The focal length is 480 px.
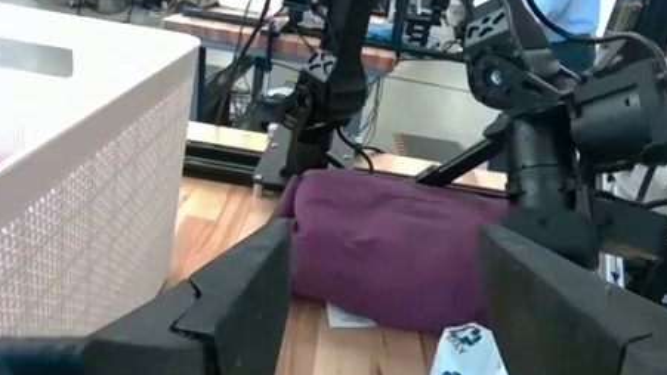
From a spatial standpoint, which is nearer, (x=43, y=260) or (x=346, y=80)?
(x=43, y=260)

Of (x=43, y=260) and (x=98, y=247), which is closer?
(x=43, y=260)

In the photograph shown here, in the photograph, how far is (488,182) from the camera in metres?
0.75

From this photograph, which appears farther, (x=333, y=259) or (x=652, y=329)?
(x=333, y=259)

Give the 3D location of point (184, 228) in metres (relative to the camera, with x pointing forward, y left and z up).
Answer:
(0.539, 0.165, -0.044)

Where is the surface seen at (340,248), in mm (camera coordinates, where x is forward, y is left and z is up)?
(445, -7, -56)

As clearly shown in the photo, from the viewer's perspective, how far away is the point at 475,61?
15.62 inches

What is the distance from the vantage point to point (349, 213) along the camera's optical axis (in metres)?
0.49

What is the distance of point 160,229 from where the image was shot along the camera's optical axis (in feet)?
1.23

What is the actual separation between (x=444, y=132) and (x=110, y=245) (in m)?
3.48

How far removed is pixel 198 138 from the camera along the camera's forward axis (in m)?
0.72

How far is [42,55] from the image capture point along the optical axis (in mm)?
404

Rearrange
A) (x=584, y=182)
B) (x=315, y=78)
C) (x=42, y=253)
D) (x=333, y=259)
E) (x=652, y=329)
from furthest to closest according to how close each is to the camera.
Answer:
(x=315, y=78), (x=333, y=259), (x=584, y=182), (x=42, y=253), (x=652, y=329)

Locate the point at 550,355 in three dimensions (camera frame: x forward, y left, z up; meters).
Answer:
(0.077, -0.035, -0.027)

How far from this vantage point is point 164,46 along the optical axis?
1.272ft

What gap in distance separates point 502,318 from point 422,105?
3646 mm

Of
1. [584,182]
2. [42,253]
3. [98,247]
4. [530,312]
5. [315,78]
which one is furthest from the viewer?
[315,78]

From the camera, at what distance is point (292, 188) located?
0.54 meters

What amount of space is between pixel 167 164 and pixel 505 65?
0.27 metres

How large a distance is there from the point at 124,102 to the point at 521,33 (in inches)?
12.04

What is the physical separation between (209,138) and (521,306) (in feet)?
2.27

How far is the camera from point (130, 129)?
0.27 m

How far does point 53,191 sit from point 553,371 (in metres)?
0.20
